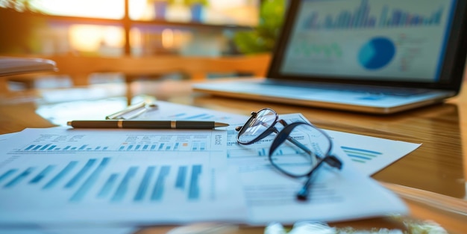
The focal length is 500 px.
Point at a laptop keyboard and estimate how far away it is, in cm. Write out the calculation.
Pixel: (353, 88)
Edges: (262, 84), (428, 91)
Apparent size = sqrt((428 - 262)^2 + (91 - 84)^2) = 166 px
True size ≈ 23.0 cm
Depth = focal length * true size / apparent size = 500 * 23.0 / 166 = 69.3 cm
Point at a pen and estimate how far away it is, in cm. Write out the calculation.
Pixel: (147, 124)
Edges: (66, 122), (227, 124)
Apparent size = sqrt((227 - 66)^2 + (124 - 122)^2) = 161 px
True size ≈ 15.3 cm
Depth = focal length * true size / apparent size = 500 * 15.3 / 161 = 47.5 cm
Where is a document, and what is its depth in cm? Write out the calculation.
Pixel: (350, 142)
Edges: (142, 115), (415, 149)
Apparent size = sqrt((415 - 142)^2 + (149 - 115)^2) = 275 px
True size ≈ 24.0 cm
Depth = focal length * true size / apparent size = 500 * 24.0 / 275 = 43.6 cm
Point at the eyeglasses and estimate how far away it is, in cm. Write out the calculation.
Pixel: (290, 146)
Edges: (247, 120), (339, 169)
Apparent size = sqrt((339 - 247)^2 + (169 - 120)^2) = 104 px
True size ≈ 8.3 cm
Depth = focal length * true size / apparent size = 500 * 8.3 / 104 = 39.9 cm
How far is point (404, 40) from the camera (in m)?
0.745
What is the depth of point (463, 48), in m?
0.663
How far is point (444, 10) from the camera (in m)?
0.709
